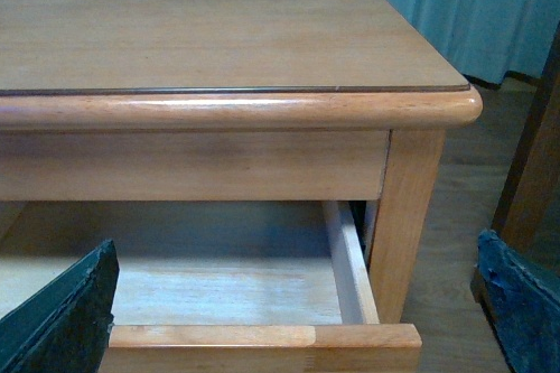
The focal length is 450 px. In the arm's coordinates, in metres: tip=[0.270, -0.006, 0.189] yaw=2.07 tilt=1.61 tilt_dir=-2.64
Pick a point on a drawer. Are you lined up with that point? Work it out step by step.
Drawer: at (246, 309)
Going straight down, the gripper lands at: (289, 363)
Error right in the picture ~ -0.024 m
Error up in the picture ~ 0.192 m
Picture right, in the arm's axes = (cos(yaw), sin(yaw)) = (cos(2.07), sin(2.07)) = (-0.479, 0.878)
Picture up, in the arm's axes = (-sin(yaw), cos(yaw)) = (-0.878, -0.479)
Move = error right * picture right + error up * picture up = -0.024 * (-0.479, 0.878) + 0.192 * (-0.878, -0.479) = (-0.157, -0.113) m
Goal = tip + move = (0.270, -0.006) + (-0.157, -0.113) = (0.113, -0.119) m
Distance to move = sqrt((-0.157)**2 + (-0.113)**2) = 0.193 m
Lined up (within 0.02 m)? 0.193 >= 0.02, so no
